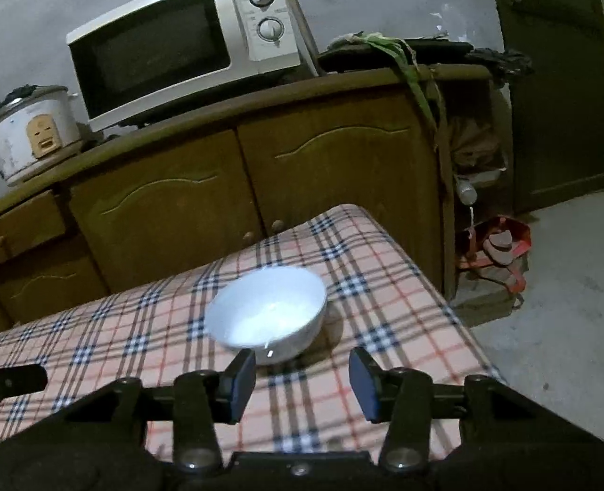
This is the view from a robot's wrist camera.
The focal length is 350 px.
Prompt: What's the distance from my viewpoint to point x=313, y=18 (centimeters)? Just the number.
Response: 89.8

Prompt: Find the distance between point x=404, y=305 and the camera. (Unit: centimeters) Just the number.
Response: 36.9

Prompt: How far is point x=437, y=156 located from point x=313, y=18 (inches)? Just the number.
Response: 24.1

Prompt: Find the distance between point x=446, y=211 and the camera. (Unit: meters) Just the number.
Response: 0.707

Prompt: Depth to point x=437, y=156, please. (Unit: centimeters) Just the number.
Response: 64.6

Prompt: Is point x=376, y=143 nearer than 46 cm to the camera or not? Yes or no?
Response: No

